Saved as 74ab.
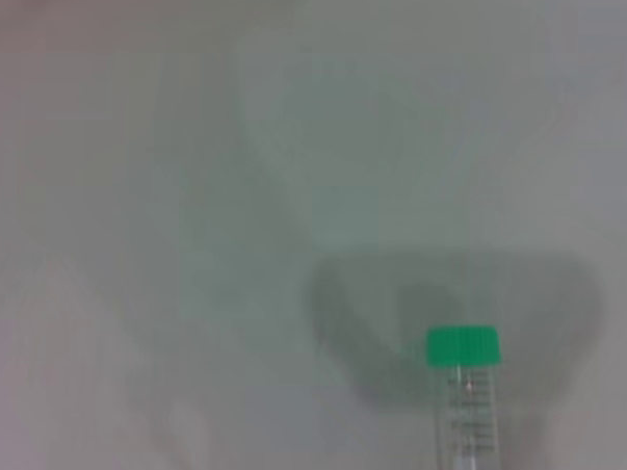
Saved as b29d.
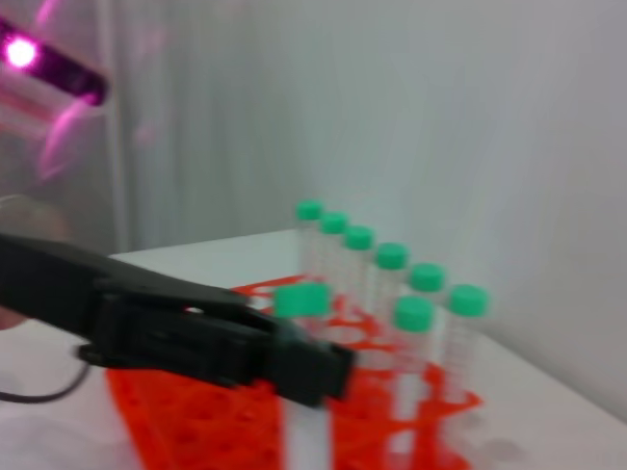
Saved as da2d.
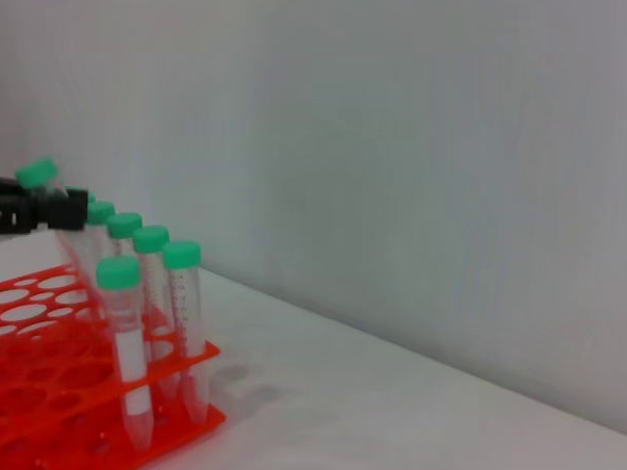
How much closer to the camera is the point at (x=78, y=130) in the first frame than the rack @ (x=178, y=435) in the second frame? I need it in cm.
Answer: 17.9 cm.
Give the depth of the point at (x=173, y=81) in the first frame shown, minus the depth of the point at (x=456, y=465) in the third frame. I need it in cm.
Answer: -18.6 cm.
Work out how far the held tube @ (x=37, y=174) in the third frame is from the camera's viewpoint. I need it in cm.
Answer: Roughly 39.6 cm.
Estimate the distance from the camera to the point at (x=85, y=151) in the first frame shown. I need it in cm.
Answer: Roughly 18.2 cm.
